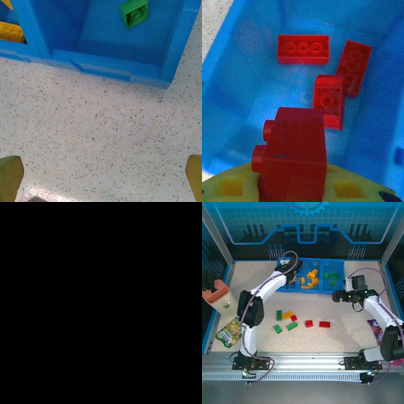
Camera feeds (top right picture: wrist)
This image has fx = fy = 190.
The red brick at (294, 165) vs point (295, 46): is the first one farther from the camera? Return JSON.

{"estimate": false}

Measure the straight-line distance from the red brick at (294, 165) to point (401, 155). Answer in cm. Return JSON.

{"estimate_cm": 9.0}

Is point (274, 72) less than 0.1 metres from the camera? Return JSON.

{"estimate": false}

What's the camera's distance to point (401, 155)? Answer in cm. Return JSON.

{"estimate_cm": 11.9}

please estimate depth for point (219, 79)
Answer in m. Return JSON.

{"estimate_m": 0.141}

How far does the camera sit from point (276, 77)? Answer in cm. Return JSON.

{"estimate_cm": 24.5}

